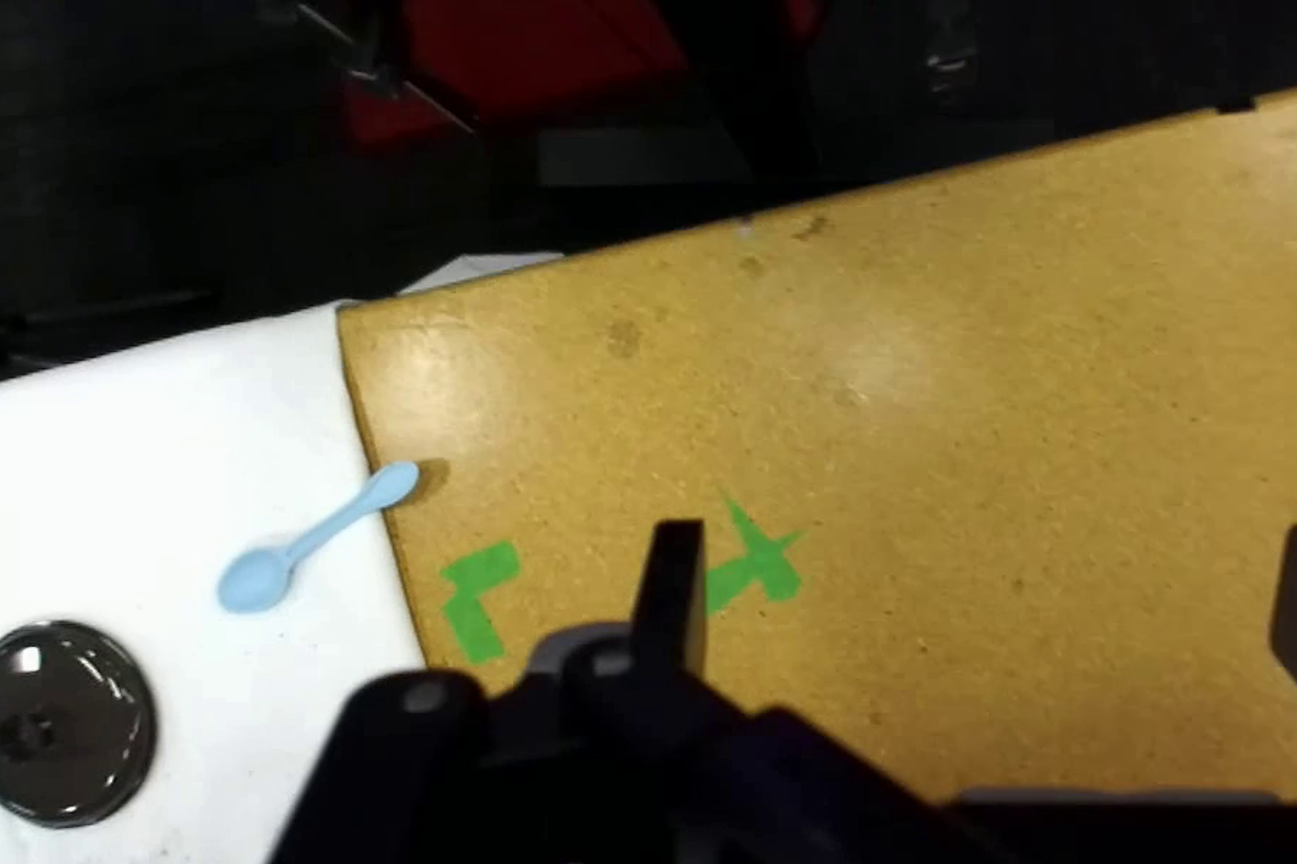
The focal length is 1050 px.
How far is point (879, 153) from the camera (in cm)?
120.8
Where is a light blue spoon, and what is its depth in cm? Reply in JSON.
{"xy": [312, 542], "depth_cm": 59.1}
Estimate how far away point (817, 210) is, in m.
0.561
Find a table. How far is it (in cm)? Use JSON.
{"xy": [1031, 339], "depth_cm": 55.3}
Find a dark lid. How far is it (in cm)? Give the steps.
Position in the image: (59, 723)
Opposite edges: (42, 625), (75, 826)
Size in the image = sqrt((75 - 42)**2 + (826 - 625)**2) = 204 px
Actual size ~ 11.7 cm
Depth = focal length * actual size / size in the image = 1050 * 11.7 / 204 = 60.2 cm
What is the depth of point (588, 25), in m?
1.151
